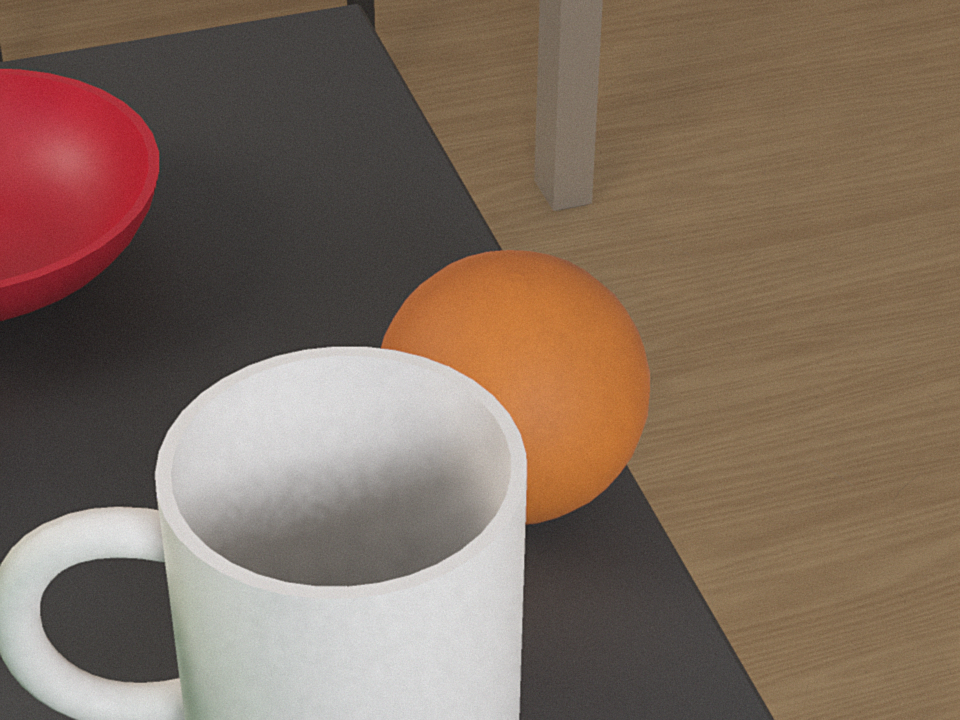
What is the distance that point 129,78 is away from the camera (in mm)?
675

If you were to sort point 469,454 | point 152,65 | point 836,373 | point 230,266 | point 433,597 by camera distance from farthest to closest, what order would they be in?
point 836,373 → point 152,65 → point 230,266 → point 469,454 → point 433,597

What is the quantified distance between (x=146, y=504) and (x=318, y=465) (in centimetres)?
8.9

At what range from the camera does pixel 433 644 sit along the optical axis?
0.394 metres

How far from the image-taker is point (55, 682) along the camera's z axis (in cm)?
43.3

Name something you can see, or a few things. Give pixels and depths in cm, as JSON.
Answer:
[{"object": "mug", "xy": [317, 514], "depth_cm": 45.9}]

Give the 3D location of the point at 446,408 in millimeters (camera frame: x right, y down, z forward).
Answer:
(-7, 10, 432)

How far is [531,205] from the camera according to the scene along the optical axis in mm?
2038

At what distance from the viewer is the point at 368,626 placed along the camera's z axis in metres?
0.384

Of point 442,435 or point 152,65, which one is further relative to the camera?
point 152,65

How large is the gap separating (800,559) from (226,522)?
127.1 centimetres

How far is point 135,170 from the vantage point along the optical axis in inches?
23.57

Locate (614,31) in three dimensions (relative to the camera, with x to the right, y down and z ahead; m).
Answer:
(0.147, -0.360, 2.290)

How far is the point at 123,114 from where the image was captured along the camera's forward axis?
0.605 metres

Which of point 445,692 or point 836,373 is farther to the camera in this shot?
point 836,373

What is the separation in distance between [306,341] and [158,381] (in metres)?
0.042

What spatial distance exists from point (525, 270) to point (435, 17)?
6.092 feet

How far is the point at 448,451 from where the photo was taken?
1.440ft
